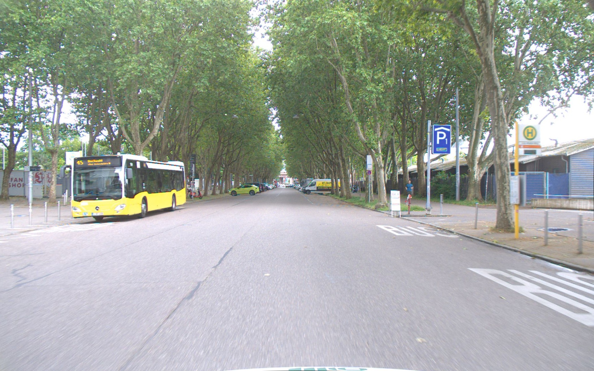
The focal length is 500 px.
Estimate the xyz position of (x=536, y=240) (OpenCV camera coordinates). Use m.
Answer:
(6.83, 1.61, 14.50)

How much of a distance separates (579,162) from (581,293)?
33.0 meters

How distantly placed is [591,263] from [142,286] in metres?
8.81

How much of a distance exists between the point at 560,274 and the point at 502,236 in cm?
662

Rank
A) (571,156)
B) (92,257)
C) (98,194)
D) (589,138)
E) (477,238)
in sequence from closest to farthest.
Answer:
(92,257) → (477,238) → (98,194) → (571,156) → (589,138)

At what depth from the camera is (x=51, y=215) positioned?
28377 millimetres

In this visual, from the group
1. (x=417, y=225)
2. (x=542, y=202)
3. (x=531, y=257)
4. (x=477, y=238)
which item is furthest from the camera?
(x=542, y=202)

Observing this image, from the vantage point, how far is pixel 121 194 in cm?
2272

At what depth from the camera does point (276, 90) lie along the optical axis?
139 feet

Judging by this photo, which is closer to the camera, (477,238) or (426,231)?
(477,238)

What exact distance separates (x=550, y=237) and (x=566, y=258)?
185 inches

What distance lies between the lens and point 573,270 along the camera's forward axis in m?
9.93

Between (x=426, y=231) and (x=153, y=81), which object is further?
(x=153, y=81)

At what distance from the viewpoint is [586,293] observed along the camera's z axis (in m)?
7.53

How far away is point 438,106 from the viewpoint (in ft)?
161

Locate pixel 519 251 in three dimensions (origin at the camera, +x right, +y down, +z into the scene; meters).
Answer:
(5.61, 1.69, 12.90)

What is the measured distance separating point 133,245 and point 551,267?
33.4ft

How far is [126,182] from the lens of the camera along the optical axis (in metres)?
22.9

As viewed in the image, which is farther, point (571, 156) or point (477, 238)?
point (571, 156)

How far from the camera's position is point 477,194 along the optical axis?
38.8 m

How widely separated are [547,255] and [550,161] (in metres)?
30.9

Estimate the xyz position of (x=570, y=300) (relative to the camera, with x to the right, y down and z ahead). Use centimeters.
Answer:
(380, 160, 705)

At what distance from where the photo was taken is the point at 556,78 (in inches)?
1456
